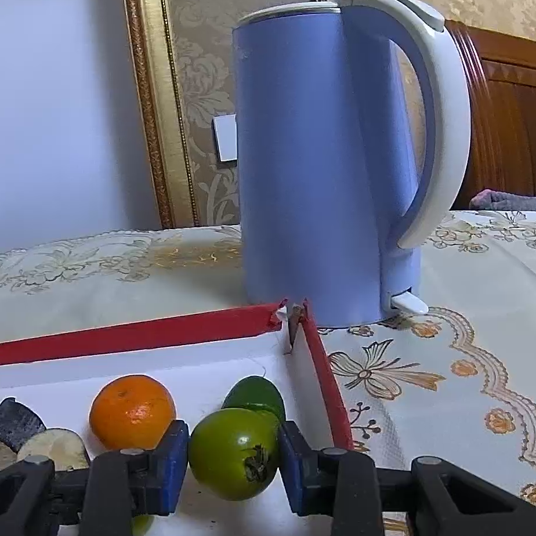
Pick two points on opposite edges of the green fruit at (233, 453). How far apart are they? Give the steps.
Actual size: about 3.0 cm
Edge pixels: (229, 500), (238, 408)
Size in pixels = sqrt((238 - 229)^2 + (500 - 408)^2) = 92 px
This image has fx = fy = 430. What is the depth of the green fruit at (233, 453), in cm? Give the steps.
Distance = focal length * actual size / size in pixels = 430 * 3.0 / 92 = 14.0 cm
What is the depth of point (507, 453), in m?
0.180
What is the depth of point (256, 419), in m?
0.135
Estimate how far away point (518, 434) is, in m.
0.187
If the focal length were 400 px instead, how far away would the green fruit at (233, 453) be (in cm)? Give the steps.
Distance = focal length * actual size / size in pixels = 400 * 3.0 / 92 = 13.0 cm
